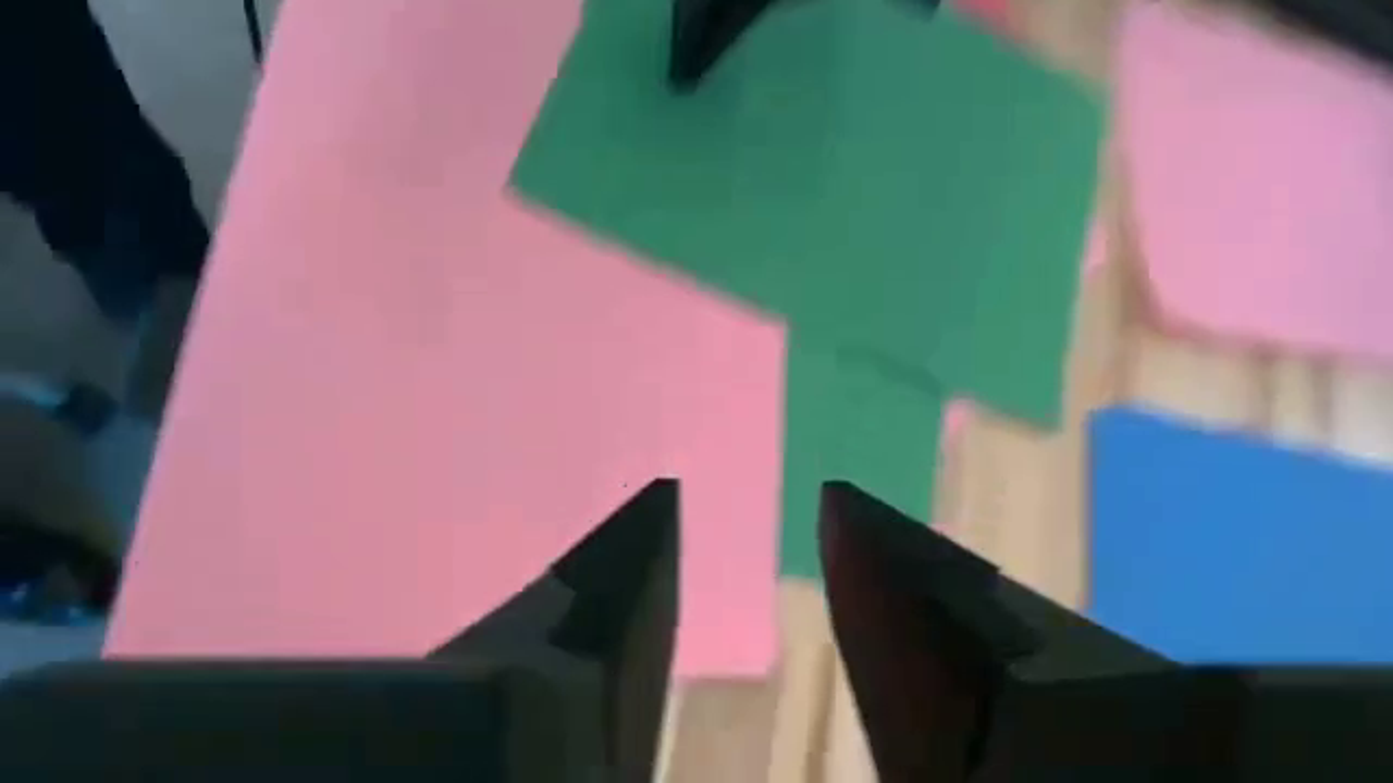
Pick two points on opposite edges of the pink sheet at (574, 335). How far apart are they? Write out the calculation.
True span ≈ 23.5 cm
Endpoints: (193, 321), (783, 344)
Span in pixels = sqrt((783 - 193)^2 + (344 - 321)^2) = 590 px
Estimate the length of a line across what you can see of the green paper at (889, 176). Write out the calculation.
True span ≈ 29.4 cm
Endpoints: (576, 37), (1078, 260)
Span in pixels = sqrt((1078 - 576)^2 + (260 - 37)^2) = 549 px
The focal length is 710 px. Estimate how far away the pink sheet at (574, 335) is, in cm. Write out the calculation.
Distance = focal length * true span / span in pixels = 710 * 23.5 / 590 = 28.3 cm
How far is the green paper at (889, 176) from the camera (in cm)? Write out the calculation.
Distance = focal length * true span / span in pixels = 710 * 29.4 / 549 = 38.0 cm
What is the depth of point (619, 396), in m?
0.300
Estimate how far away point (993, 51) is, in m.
0.408
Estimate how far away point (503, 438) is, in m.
0.281
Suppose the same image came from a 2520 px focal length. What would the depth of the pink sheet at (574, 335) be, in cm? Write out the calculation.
Distance = focal length * true span / span in pixels = 2520 * 23.5 / 590 = 100.4 cm
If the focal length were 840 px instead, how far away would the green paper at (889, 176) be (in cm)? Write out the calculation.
Distance = focal length * true span / span in pixels = 840 * 29.4 / 549 = 45.0 cm
